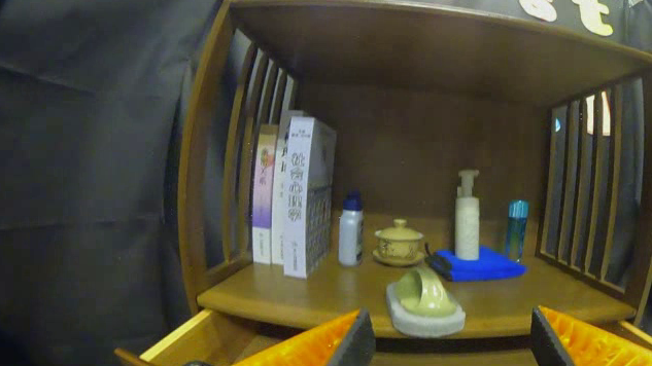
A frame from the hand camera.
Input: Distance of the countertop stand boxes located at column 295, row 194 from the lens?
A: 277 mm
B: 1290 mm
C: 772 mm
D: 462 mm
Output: D
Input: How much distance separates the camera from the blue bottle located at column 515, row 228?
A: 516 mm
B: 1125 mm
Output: A
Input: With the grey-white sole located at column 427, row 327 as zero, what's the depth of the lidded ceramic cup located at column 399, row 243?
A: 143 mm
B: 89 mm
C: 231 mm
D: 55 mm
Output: C
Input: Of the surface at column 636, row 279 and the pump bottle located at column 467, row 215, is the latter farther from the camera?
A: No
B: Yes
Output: B
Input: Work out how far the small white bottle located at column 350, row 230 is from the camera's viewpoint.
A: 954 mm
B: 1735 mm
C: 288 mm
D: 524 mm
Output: D
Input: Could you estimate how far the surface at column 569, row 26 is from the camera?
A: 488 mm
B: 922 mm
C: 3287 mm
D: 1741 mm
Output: B
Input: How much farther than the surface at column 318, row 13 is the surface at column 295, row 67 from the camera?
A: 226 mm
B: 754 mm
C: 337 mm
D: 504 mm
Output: A
